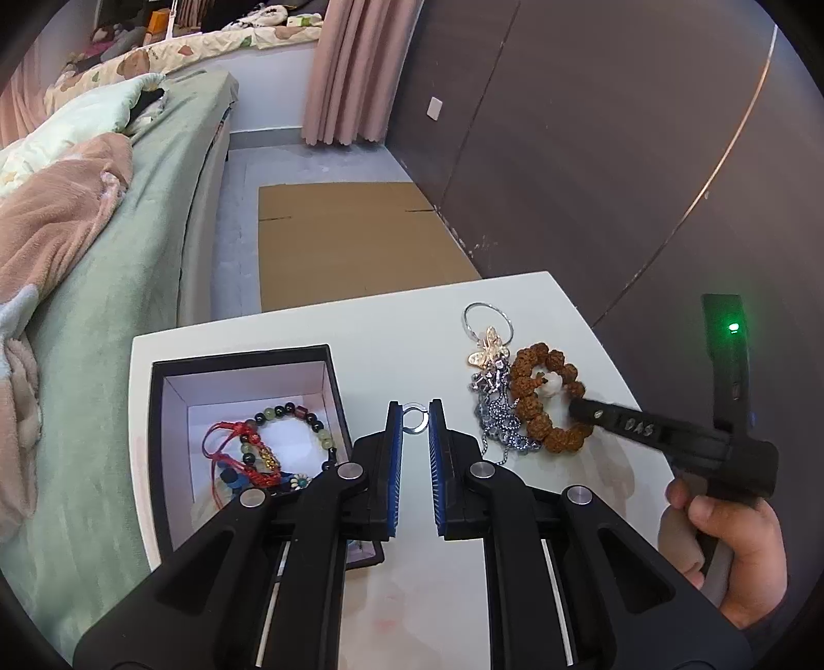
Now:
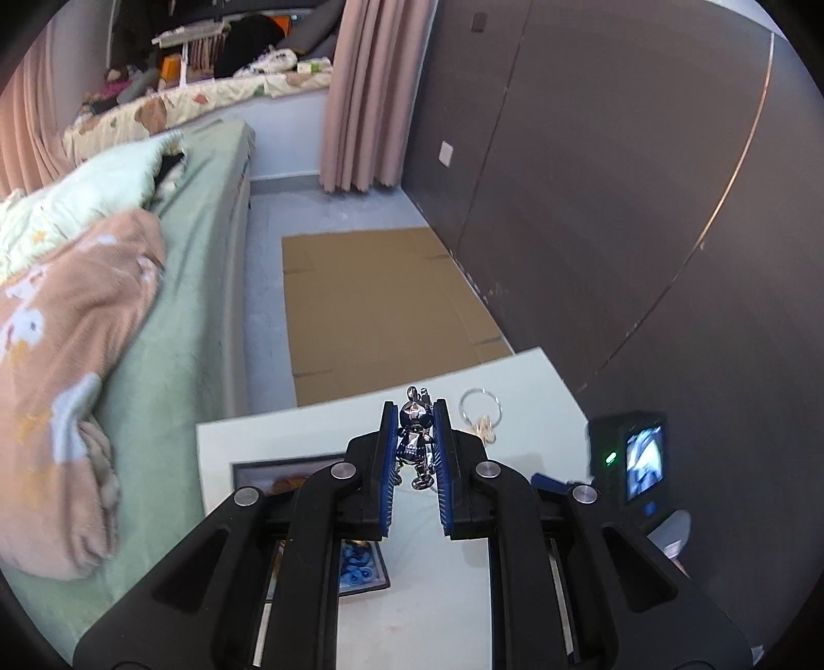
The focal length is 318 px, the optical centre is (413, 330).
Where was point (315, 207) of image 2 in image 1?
[295, 160]
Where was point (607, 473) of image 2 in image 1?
moved
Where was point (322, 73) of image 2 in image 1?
[312, 27]
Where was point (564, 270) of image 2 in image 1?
[558, 219]
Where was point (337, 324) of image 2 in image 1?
[313, 271]
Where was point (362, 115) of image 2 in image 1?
[350, 68]
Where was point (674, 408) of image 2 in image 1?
[675, 362]
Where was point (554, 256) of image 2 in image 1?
[547, 205]
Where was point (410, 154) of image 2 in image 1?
[396, 111]
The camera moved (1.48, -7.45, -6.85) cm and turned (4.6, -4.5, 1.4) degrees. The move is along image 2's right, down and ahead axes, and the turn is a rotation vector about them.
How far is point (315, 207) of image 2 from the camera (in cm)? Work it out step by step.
In image 1: (295, 160)
Lens distortion: too large to triangulate
Estimated depth ≈ 142.7 cm
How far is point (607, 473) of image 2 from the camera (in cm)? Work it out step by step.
In image 1: it moved, so can't triangulate
Estimated depth ≈ 15.5 cm
